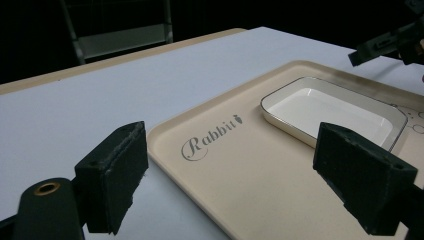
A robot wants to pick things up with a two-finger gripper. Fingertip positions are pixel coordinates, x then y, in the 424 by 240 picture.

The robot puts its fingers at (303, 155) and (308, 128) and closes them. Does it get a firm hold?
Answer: Yes

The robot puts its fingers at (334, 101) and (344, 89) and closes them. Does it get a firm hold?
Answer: Yes

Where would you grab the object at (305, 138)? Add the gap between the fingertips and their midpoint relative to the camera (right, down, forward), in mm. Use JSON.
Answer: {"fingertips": [[272, 87], [298, 100]], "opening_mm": 51, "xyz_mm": [117, -43, 350]}

